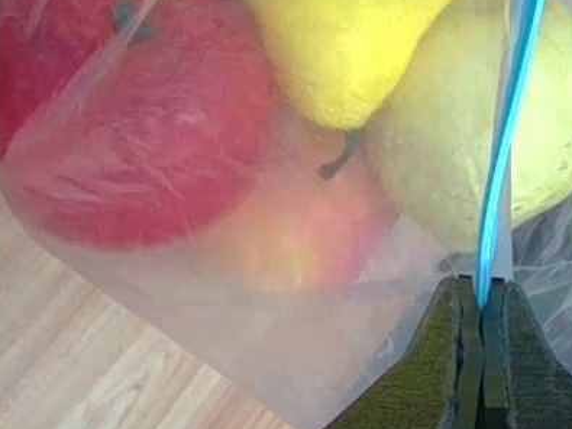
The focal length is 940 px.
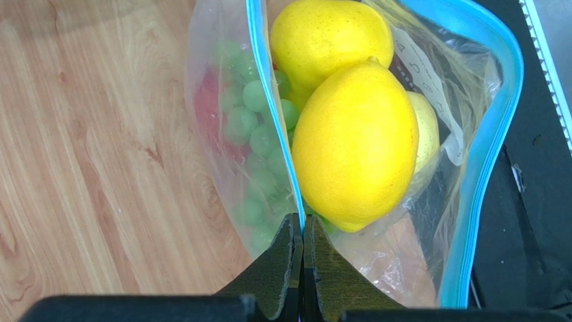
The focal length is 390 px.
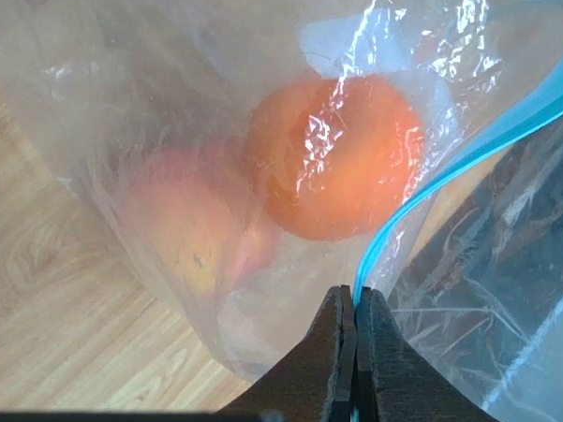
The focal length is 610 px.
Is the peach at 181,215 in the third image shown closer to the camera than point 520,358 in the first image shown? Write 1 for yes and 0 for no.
0

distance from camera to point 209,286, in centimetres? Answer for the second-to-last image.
~35.8 cm

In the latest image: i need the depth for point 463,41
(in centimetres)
~40.5 cm

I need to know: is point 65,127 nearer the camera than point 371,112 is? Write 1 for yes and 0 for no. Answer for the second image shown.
0

